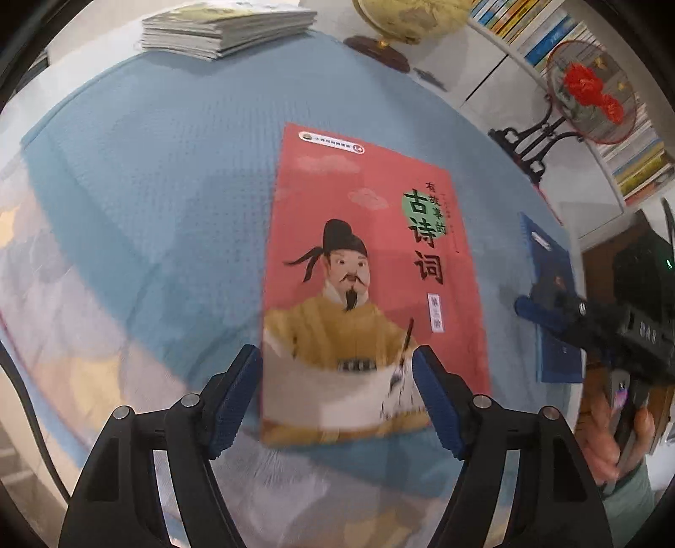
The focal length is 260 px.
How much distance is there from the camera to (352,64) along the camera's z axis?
278 millimetres

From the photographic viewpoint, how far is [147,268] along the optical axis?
0.116m

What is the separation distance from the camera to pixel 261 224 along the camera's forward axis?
0.149 m

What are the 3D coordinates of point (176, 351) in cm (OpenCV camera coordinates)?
(-7.9, 3.5, 10.9)

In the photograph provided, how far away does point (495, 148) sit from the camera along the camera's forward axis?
0.348 metres

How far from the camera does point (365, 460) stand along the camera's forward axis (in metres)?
0.122

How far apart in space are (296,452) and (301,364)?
48 millimetres

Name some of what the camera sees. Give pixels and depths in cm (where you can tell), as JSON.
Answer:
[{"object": "blue cloth", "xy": [168, 202], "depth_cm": 13.2}, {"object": "red picture book", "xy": [362, 269], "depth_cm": 16.1}, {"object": "patterned cover", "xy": [63, 337]}, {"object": "blue book", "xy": [560, 359]}, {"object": "black stand", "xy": [537, 138]}, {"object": "globe", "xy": [404, 21]}]

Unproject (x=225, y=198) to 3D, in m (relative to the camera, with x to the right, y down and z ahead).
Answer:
(-0.069, -0.052, 0.147)

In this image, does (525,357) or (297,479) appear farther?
(525,357)

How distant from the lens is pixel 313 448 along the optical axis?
115 mm

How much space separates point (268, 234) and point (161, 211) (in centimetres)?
7.1

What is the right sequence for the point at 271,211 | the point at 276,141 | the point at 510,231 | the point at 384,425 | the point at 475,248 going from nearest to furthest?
the point at 384,425 → the point at 271,211 → the point at 276,141 → the point at 475,248 → the point at 510,231

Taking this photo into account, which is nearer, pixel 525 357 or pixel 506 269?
pixel 525 357

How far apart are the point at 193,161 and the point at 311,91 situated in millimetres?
152

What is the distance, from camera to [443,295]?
0.179 metres

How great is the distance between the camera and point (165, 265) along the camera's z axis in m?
0.120

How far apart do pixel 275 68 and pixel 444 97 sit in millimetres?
340
